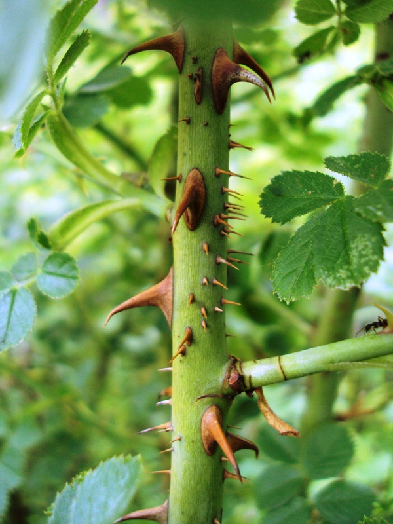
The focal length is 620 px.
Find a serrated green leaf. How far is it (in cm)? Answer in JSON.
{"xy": [346, 245], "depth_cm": 9.0}
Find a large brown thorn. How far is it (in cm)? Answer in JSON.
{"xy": [216, 435], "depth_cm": 9.4}
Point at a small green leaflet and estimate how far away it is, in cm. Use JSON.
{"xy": [298, 194], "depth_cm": 10.1}
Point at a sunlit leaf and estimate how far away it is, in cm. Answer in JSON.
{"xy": [58, 275], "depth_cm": 11.6}
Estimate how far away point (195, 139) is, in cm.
9.7
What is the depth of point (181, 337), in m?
0.100
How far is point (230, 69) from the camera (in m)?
0.093
